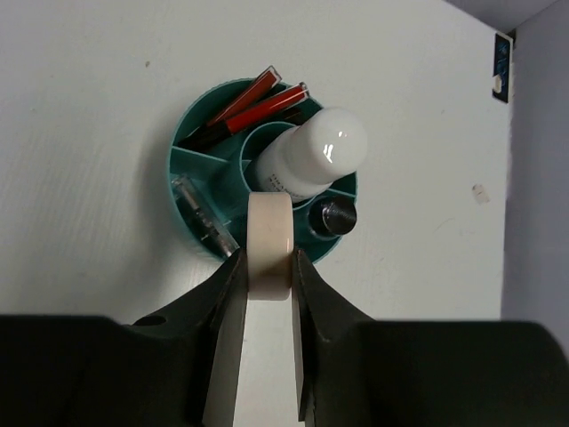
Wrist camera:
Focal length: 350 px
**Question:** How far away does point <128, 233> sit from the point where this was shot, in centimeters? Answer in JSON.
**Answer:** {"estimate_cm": 30.2}

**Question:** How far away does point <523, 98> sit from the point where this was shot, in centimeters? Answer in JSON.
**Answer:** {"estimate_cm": 53.2}

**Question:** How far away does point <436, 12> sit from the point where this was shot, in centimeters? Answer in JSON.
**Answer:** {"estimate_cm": 48.9}

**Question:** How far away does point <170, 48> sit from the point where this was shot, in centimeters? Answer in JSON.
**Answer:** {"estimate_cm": 33.6}

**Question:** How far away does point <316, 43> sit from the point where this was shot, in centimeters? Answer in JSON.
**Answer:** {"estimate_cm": 40.3}

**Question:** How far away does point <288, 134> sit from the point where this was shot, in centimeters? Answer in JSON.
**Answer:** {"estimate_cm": 20.3}

